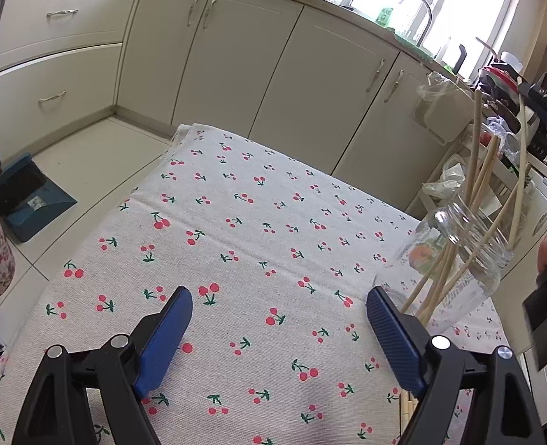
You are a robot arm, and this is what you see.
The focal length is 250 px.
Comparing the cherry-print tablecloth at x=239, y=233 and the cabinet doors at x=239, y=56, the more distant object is the cabinet doors.
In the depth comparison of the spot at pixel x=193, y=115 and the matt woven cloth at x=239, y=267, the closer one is the matt woven cloth at x=239, y=267.
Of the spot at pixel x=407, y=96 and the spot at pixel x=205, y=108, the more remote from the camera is the spot at pixel x=205, y=108.
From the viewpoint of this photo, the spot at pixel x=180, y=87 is 0.93 meters away.
